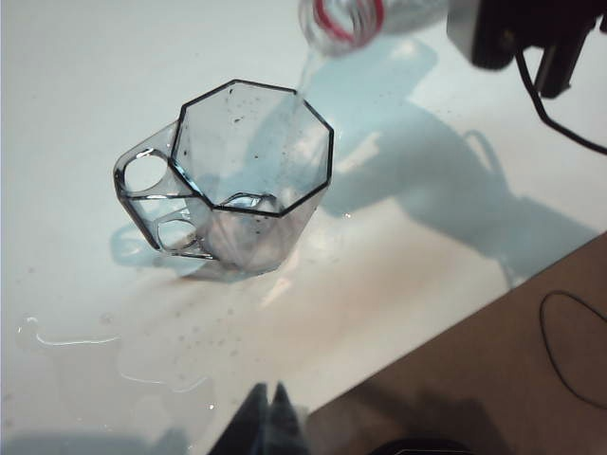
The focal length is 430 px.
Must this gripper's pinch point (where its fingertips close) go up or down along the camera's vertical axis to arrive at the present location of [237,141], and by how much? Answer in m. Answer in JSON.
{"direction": "up", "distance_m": 0.090}

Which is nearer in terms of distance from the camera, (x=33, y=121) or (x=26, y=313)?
(x=26, y=313)

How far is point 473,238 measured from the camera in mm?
327

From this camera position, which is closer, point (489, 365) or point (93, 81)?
point (489, 365)

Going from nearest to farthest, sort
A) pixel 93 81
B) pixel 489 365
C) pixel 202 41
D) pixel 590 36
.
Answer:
pixel 489 365 → pixel 93 81 → pixel 202 41 → pixel 590 36

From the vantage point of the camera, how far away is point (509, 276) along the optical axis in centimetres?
31.7

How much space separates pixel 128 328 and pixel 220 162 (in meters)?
0.116

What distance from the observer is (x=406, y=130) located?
0.361 m

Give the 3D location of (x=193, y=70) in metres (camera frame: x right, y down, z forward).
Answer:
(-0.096, -0.129, 0.353)

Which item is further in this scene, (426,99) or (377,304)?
(426,99)

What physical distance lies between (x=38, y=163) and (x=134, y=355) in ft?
0.500

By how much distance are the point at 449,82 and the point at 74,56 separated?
316 mm

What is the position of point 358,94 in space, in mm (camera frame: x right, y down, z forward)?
(41, -115, 370)

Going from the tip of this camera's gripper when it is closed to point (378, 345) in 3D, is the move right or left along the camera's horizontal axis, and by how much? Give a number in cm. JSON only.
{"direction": "right", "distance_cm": 5.3}

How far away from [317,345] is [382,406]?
53 mm

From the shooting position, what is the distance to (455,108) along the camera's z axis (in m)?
0.380

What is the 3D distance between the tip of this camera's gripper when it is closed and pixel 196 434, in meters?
0.177

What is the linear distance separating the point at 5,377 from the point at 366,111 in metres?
0.309

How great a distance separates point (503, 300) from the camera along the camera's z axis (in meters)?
0.307

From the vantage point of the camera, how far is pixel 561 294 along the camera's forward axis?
1.039 feet

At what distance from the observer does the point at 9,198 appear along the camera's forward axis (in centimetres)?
28.5

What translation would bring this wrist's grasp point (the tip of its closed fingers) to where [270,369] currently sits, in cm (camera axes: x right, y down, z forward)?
(-1.6, 4.8, 16.9)

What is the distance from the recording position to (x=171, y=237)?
29.0 cm

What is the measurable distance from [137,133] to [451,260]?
0.819 ft

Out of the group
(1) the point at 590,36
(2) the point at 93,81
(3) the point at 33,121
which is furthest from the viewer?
(1) the point at 590,36

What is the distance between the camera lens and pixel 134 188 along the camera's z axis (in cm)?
30.2

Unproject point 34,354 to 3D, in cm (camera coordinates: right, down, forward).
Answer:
(-15.9, 7.2, 24.8)
